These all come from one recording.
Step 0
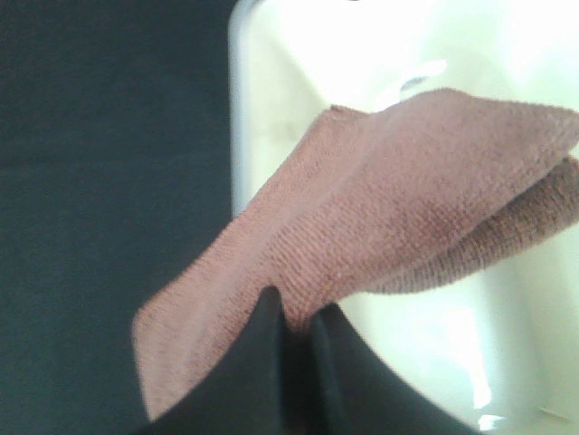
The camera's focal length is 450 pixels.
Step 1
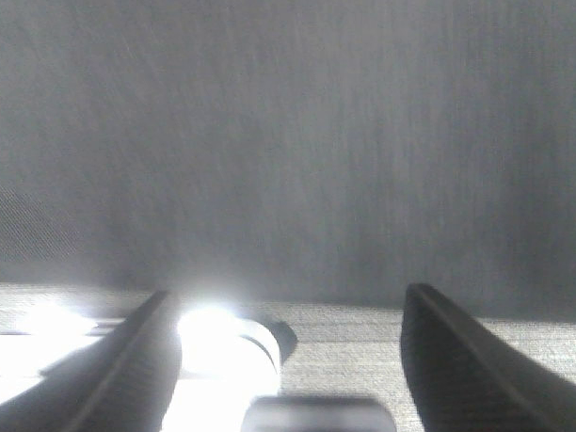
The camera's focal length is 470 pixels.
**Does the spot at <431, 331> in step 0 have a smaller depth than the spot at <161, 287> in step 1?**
no

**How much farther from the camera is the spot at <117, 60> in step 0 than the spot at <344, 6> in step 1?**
25.4 cm

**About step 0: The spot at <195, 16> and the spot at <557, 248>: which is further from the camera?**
the spot at <195, 16>

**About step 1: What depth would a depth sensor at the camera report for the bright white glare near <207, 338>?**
~51.4 cm

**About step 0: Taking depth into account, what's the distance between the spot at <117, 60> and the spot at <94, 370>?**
~37.3 cm

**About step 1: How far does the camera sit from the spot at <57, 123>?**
~34.7 cm

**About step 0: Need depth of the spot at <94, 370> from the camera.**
~47.0 cm

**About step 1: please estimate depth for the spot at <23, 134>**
~34.9 cm

